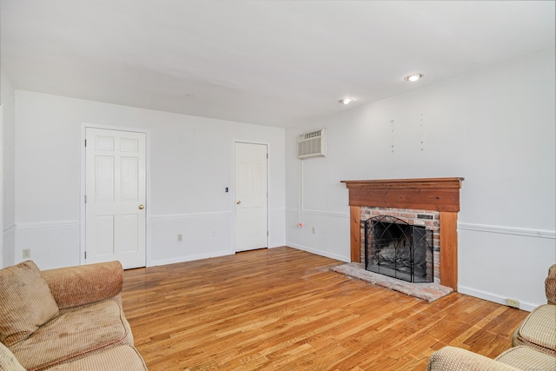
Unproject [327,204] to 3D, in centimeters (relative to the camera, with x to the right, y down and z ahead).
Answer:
(85, 33, 486)

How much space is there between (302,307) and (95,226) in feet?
10.2

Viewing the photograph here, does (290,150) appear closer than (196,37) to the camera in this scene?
No

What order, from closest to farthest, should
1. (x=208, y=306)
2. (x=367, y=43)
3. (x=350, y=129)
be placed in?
(x=367, y=43) → (x=208, y=306) → (x=350, y=129)

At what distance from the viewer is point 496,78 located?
113 inches

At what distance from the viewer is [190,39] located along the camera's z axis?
2324mm

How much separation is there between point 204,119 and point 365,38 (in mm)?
3201

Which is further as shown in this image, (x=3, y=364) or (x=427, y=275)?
(x=427, y=275)

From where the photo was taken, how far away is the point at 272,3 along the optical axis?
1893mm

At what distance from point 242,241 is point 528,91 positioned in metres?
4.45

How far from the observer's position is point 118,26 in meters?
2.13

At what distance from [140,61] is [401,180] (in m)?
3.23

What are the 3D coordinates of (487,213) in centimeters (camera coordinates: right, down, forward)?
(218, 29, 296)

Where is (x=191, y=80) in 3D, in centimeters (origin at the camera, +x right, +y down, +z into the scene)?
(-96, -117, 318)

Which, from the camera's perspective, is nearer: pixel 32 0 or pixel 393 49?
pixel 32 0

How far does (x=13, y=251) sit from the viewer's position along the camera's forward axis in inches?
134

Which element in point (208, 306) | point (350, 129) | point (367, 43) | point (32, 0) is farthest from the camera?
point (350, 129)

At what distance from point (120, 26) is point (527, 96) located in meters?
3.59

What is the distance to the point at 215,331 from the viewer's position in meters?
2.38

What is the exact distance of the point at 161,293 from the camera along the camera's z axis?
3264mm

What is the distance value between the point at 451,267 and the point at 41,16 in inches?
173

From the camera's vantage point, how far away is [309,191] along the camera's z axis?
5.25 m

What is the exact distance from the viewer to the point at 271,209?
566cm
